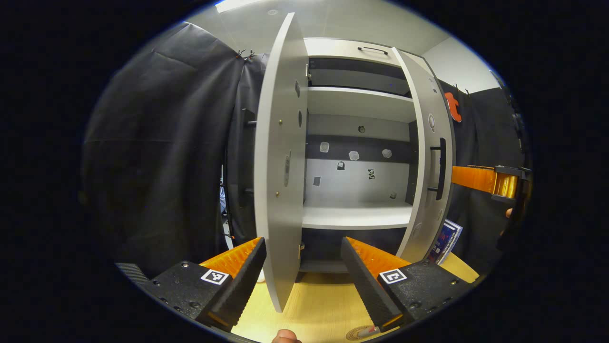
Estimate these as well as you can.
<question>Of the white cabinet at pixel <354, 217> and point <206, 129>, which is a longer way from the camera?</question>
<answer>Point <206, 129></answer>
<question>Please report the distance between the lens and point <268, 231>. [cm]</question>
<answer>15.3 centimeters</answer>
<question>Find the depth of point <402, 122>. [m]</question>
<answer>0.580 meters</answer>
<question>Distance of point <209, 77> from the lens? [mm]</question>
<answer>520 millimeters</answer>
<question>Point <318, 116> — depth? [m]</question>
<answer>0.650 meters</answer>
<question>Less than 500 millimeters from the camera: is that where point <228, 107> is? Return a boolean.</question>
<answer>False</answer>
